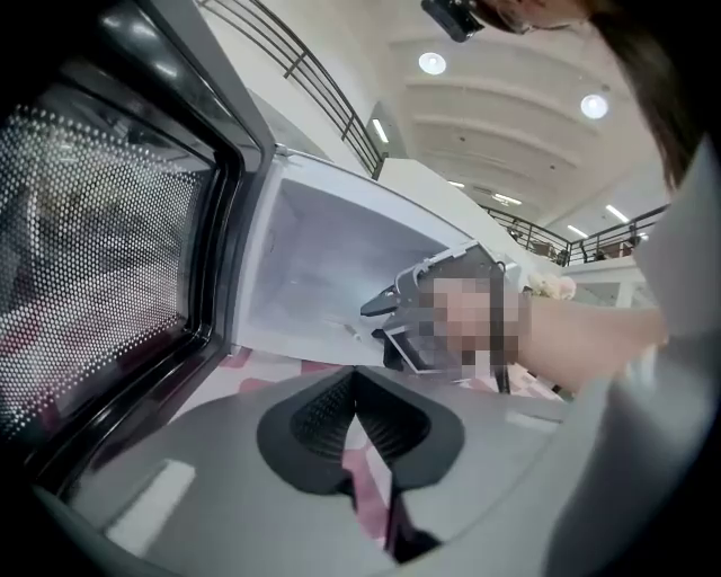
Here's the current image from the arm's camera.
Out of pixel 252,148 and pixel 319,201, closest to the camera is pixel 252,148.
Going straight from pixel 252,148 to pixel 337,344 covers 23.8 cm.
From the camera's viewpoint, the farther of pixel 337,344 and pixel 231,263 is pixel 337,344.
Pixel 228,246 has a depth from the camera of 11.9 cm.
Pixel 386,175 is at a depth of 291.0 cm.
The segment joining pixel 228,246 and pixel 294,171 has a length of 9.9 cm.
